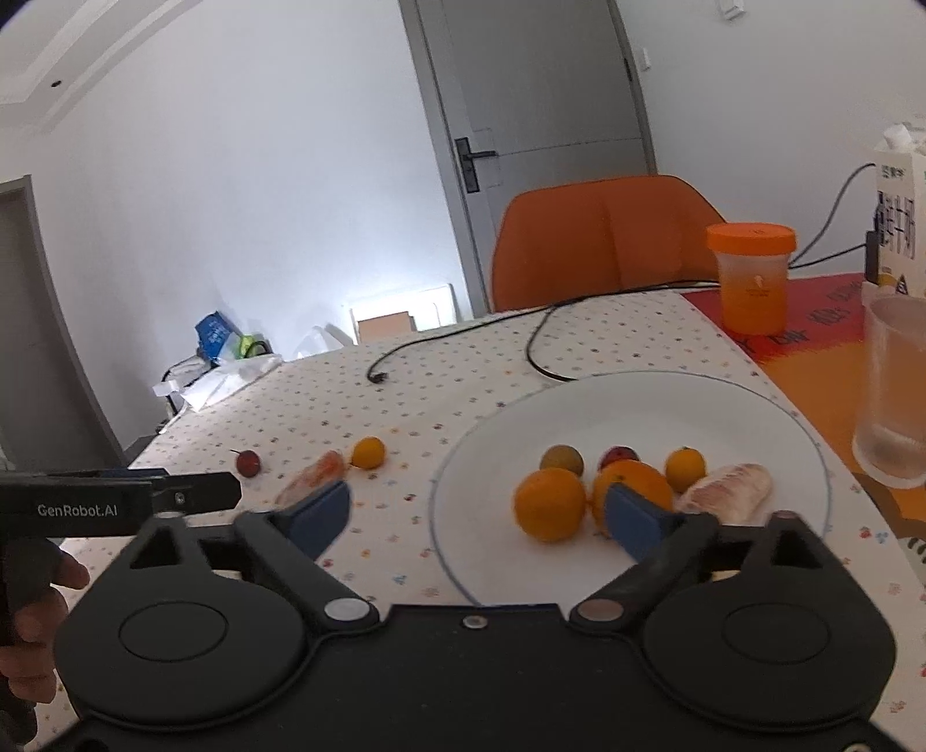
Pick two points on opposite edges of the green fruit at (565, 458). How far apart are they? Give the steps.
Real size ≈ 2.4 cm
Edge pixels: (543, 455), (583, 462)
Apparent size = √((583 − 543)² + (462 − 455)²) = 41 px
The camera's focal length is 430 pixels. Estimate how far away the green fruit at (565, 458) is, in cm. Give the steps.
Depth = focal length × real size ÷ apparent size = 430 × 2.4 ÷ 41 = 25.2 cm
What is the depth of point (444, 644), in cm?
5.0
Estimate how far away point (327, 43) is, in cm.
132.9
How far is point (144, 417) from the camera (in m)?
2.153
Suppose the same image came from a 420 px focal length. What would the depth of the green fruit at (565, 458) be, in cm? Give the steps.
Depth = focal length × real size ÷ apparent size = 420 × 2.4 ÷ 41 = 24.6 cm
